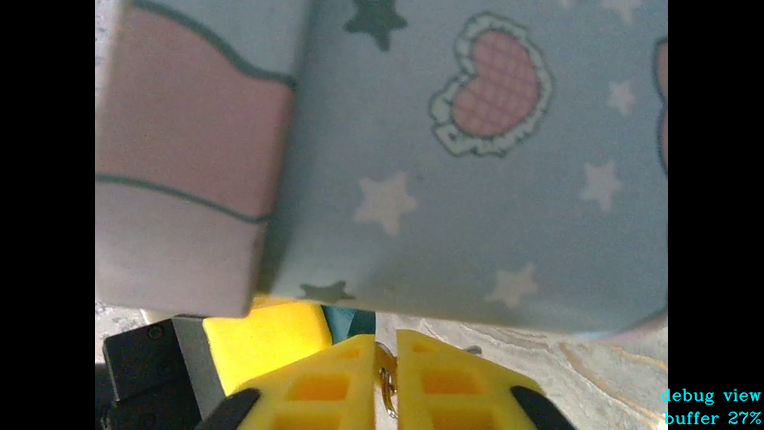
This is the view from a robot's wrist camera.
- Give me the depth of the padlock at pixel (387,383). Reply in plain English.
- The padlock at pixel (387,383) appears at a camera distance of 3.6 inches.
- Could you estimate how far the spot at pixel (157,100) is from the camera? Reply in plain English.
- From where the picture was taken, the spot at pixel (157,100) is about 1.9 inches away.
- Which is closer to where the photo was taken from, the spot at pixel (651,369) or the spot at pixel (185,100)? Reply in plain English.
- Checking the spot at pixel (651,369) against the spot at pixel (185,100), the one with less depth is the spot at pixel (185,100).
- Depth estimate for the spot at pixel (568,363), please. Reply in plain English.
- Measured from the camera, the spot at pixel (568,363) is 5.4 inches away.
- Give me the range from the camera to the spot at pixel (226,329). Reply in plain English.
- The depth of the spot at pixel (226,329) is 4.1 inches.
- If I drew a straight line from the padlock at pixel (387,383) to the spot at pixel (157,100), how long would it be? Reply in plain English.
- Measured in 3D, the distance from the padlock at pixel (387,383) to the spot at pixel (157,100) is 3.2 inches.
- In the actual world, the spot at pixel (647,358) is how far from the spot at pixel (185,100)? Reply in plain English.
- Measured point to point, the spot at pixel (647,358) and the spot at pixel (185,100) are 5.5 inches apart.
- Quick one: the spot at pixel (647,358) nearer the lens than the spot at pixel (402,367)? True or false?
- false
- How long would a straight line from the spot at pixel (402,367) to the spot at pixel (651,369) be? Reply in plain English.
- The distance of the spot at pixel (402,367) from the spot at pixel (651,369) is about 3.5 inches.
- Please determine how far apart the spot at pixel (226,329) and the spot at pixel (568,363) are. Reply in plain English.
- A straight line from the spot at pixel (226,329) to the spot at pixel (568,363) would be 5.0 inches long.
